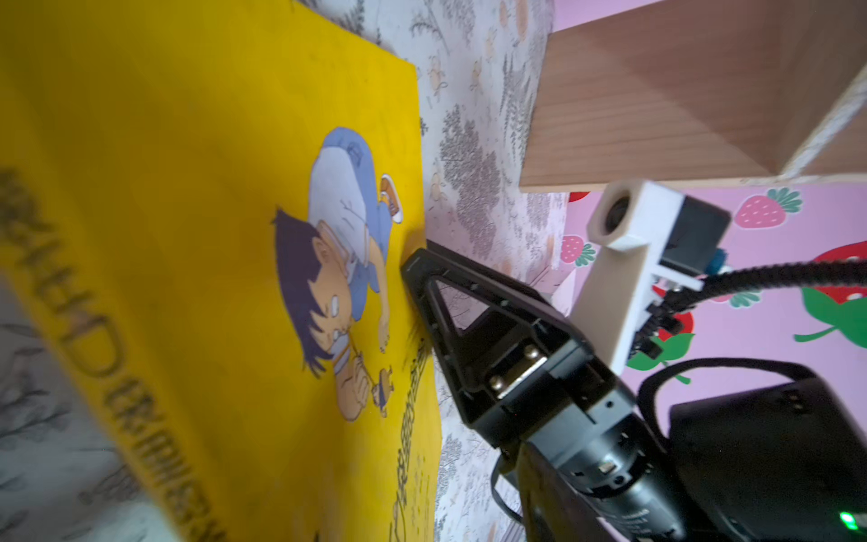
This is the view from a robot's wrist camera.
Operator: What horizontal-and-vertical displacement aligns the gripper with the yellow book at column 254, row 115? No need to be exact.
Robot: Left: 2 inches, then up: 4 inches.
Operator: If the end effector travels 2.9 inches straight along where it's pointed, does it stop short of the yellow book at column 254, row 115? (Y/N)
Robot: N.
